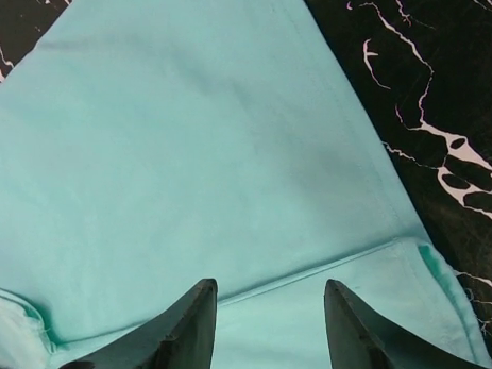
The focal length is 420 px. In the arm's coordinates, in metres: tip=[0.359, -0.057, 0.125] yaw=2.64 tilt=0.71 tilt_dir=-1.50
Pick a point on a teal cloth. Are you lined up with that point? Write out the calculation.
Teal cloth: pixel (181, 138)
Spot straight below the gripper: (352, 217)
Offset right in the image ~ -0.116 m
Offset up in the image ~ 0.043 m
Image right, in the arm's axes = (cos(yaw), sin(yaw)) = (cos(2.64), sin(2.64)) = (-0.877, 0.481)
Image up, in the arm's axes = (-sin(yaw), cos(yaw)) = (-0.481, -0.877)
Move = offset right * image right + offset up * image up = -0.116 * (-0.877, 0.481) + 0.043 * (-0.481, -0.877) = (0.081, -0.094) m
Target = tip + move = (0.359, -0.057) + (0.081, -0.094) = (0.440, -0.151) m
Distance to move = sqrt(0.081**2 + (-0.094)**2) = 0.124 m
Lined up (within 0.02 m)? 0.124 >= 0.02, so no
